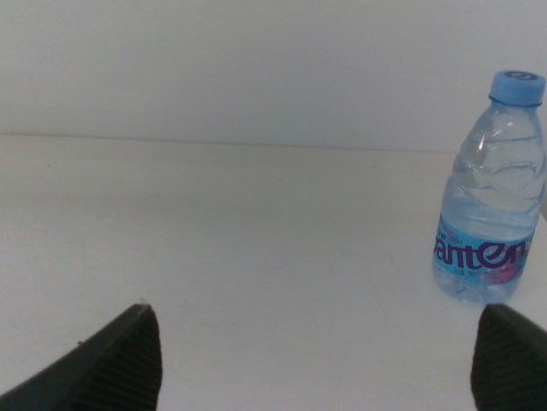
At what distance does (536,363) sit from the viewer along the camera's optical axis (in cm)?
9.1

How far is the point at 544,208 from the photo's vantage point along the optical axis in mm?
665

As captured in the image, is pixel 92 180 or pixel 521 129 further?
pixel 92 180

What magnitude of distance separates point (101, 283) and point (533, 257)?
0.355 metres

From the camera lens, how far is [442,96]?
0.603 metres

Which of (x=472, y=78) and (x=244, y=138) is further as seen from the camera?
(x=244, y=138)

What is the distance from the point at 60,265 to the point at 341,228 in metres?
0.240

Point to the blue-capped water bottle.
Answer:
(492,194)

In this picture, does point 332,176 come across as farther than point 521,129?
Yes

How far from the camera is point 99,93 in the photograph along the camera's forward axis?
2.057 feet

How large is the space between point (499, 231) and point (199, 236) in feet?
0.799

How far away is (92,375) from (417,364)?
0.280 m

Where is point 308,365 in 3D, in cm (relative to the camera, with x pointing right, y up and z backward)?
(2.2, -10.1, -32.5)

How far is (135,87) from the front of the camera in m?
0.621

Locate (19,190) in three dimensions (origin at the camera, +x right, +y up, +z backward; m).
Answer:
(-0.256, 0.015, -0.527)

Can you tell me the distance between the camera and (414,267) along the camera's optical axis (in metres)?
0.420

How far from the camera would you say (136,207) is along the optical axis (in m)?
0.500

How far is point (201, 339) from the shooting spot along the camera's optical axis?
345mm
